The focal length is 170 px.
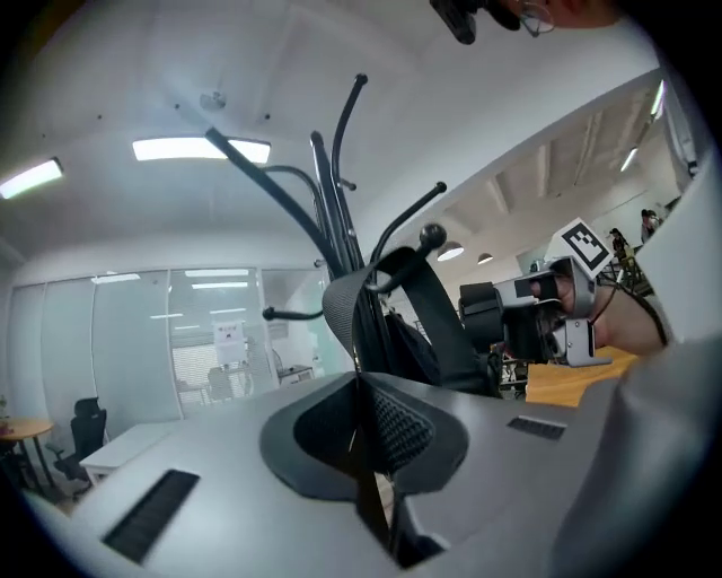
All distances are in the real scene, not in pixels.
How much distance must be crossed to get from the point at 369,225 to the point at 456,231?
4.509m

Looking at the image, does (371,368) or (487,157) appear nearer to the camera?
(371,368)

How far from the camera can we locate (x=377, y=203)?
6.195 feet

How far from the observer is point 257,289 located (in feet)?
6.439

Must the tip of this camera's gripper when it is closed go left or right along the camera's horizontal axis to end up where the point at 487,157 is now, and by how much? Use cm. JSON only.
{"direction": "right", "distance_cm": 100.3}

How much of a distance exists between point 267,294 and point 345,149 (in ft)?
7.441

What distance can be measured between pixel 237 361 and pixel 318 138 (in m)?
2.124

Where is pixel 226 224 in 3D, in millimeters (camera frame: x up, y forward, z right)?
(906, 1932, -1817)

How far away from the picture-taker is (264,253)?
85.56 inches

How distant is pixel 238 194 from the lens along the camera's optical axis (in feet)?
6.160

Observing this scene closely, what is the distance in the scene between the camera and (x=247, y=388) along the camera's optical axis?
1554mm

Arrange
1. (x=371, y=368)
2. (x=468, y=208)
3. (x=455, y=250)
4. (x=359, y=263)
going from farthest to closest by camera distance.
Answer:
(x=468, y=208)
(x=455, y=250)
(x=359, y=263)
(x=371, y=368)

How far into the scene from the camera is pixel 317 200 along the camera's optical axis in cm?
26.1

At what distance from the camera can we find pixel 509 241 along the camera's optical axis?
15.310 feet

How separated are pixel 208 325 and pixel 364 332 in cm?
213.5

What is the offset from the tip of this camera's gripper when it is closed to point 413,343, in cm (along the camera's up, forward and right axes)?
(-2.8, 13.0, 7.5)

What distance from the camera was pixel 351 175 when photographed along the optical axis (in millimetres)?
2251

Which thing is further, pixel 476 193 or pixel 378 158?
pixel 476 193

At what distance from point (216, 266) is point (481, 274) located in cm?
743.7

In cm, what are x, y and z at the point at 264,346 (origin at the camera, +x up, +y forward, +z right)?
(-67.3, 182.0, -110.0)

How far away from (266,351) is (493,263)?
23.325ft

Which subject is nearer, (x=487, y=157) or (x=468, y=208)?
(x=487, y=157)

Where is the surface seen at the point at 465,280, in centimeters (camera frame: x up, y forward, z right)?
(34.3, 598.0, 420.2)

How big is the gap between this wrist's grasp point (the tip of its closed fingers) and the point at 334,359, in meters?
2.583

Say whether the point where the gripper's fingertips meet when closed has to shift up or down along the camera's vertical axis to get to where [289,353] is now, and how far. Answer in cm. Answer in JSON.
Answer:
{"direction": "down", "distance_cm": 128.7}

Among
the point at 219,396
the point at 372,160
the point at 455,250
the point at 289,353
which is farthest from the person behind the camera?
the point at 289,353

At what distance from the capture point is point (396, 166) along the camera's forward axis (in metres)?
1.633
